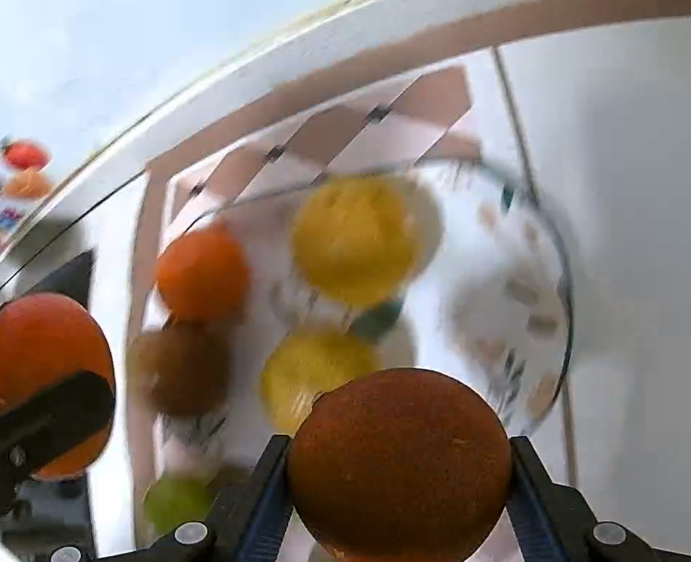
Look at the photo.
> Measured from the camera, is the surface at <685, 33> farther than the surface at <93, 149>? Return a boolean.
False
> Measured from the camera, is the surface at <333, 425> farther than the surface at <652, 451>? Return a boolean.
False
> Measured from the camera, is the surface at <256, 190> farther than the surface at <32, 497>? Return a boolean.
False
